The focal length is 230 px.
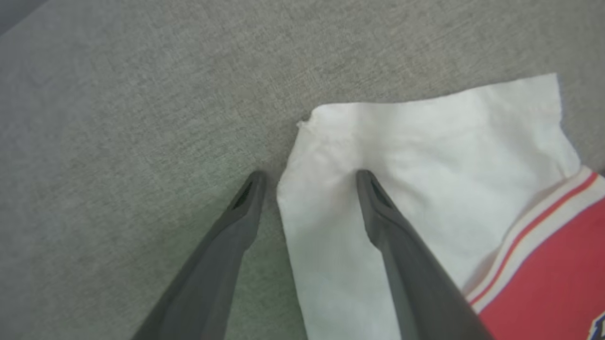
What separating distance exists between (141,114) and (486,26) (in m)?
0.14

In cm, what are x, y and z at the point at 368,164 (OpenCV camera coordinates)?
(2.7, 0.1, 9.4)

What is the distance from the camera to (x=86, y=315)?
8.8cm

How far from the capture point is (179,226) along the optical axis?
0.289ft

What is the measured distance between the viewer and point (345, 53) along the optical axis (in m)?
0.09

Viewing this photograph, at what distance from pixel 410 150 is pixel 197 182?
0.277ft

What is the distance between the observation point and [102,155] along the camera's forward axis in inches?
3.38

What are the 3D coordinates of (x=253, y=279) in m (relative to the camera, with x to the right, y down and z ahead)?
(-0.019, 0.047, 0.091)

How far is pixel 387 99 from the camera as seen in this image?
0.09 m

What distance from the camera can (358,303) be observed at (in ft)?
0.32

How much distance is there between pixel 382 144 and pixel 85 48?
12.3cm

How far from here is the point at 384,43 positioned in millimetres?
91

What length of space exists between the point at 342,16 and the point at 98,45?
0.315 ft

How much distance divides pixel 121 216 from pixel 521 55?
177 mm

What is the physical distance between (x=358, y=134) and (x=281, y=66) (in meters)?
0.04

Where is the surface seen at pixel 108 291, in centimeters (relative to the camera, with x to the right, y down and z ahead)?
(-7.7, 5.2, 8.8)

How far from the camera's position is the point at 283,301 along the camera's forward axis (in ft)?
0.30

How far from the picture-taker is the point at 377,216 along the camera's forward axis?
76 millimetres
